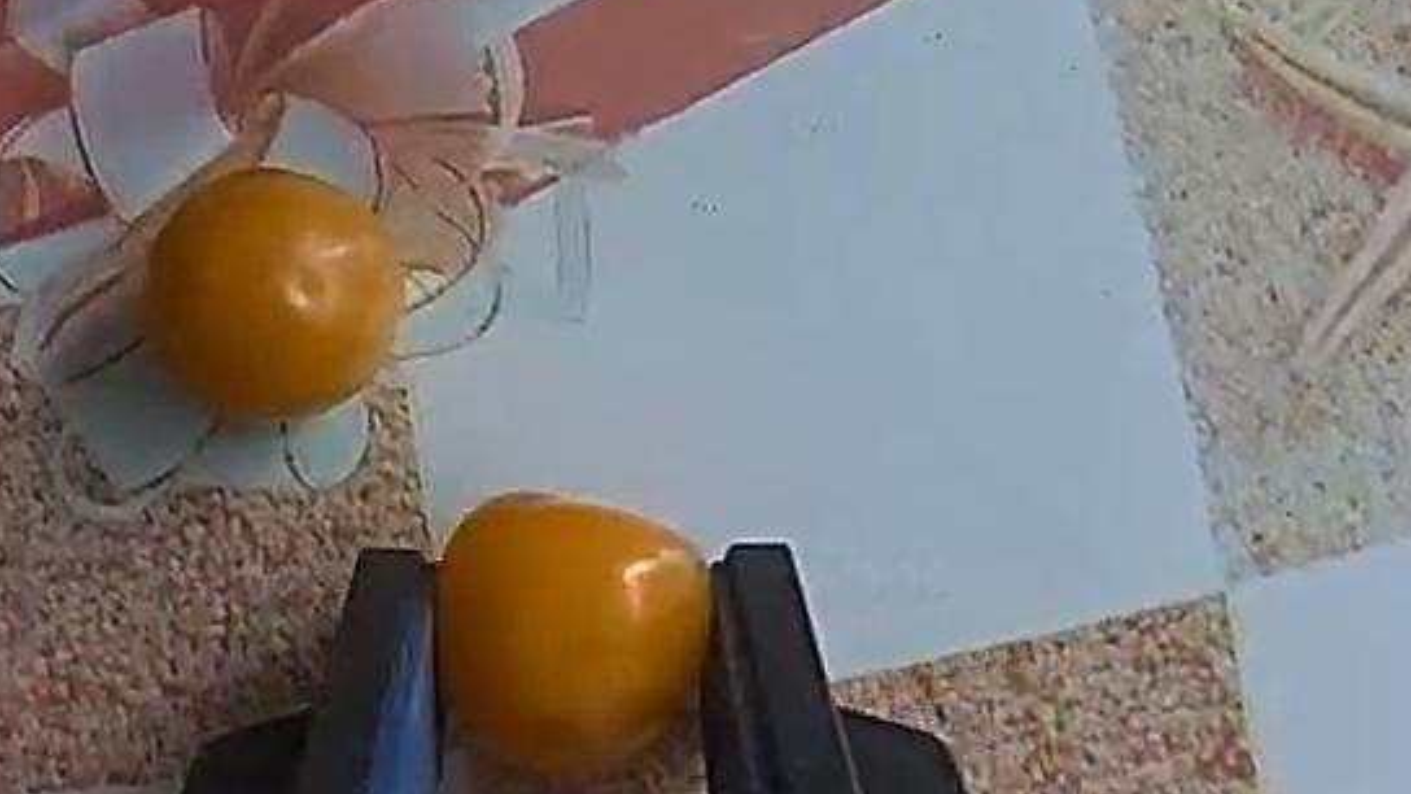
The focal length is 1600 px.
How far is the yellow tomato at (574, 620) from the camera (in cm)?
12.1
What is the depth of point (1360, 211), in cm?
13.0
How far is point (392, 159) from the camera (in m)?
0.140
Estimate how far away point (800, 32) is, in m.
0.140
